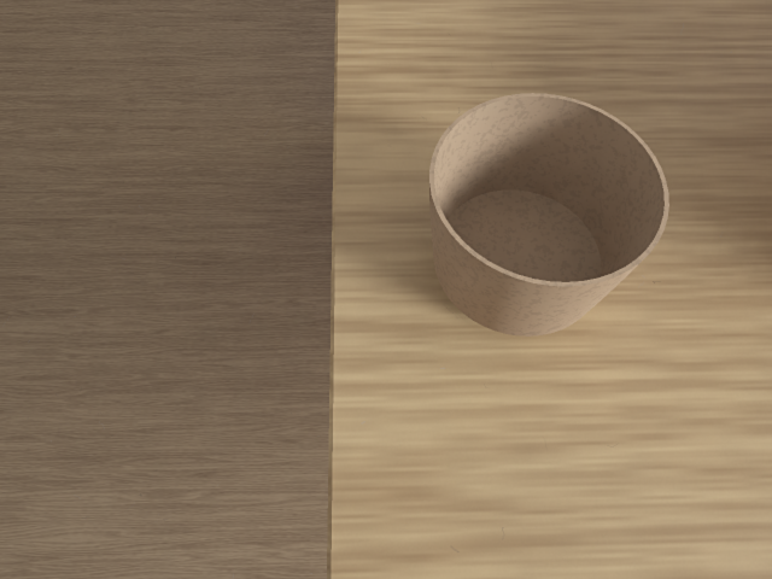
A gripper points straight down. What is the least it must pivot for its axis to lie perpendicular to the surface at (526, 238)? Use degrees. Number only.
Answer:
0
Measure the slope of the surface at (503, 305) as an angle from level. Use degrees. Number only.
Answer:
83
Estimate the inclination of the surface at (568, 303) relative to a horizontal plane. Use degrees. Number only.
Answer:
84
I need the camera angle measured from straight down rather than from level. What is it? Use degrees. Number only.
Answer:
28
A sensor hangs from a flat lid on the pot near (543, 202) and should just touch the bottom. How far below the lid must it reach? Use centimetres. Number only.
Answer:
7
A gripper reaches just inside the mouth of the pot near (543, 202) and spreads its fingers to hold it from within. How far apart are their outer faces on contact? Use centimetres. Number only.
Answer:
10
